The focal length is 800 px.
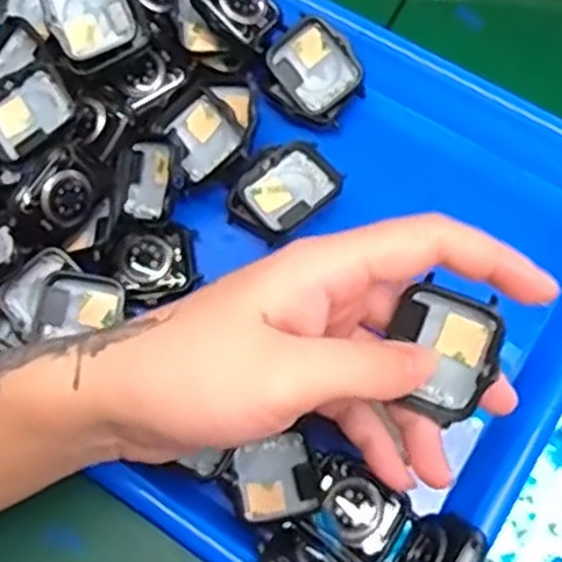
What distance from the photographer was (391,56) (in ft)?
1.297

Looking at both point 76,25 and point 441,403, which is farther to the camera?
point 76,25

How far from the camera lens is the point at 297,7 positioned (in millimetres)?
400

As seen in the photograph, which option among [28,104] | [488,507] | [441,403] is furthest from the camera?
[28,104]

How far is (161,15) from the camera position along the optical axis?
40.6 cm

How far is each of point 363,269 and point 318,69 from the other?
17.7cm

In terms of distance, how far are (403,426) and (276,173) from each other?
147mm

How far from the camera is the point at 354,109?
0.400m

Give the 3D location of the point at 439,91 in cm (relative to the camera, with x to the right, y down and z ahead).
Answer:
(7.9, -9.5, 40.2)

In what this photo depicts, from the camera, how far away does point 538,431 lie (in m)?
0.335

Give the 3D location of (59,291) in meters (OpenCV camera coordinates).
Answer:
(-0.096, 0.004, 0.347)

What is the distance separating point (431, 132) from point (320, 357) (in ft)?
0.625

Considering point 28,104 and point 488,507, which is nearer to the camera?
point 488,507

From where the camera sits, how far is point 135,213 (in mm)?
384

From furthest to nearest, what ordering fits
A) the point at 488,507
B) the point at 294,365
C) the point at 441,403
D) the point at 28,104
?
the point at 28,104
the point at 488,507
the point at 441,403
the point at 294,365

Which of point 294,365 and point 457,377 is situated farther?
point 457,377

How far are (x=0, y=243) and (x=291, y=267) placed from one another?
16.9 cm

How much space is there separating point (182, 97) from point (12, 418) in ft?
0.618

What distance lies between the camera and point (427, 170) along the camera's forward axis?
401 mm

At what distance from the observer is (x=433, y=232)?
263 mm

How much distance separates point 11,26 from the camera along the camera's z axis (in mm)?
389

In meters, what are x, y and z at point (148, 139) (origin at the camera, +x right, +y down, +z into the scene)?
(-0.064, -0.069, 0.386)

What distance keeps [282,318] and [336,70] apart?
7.56 inches
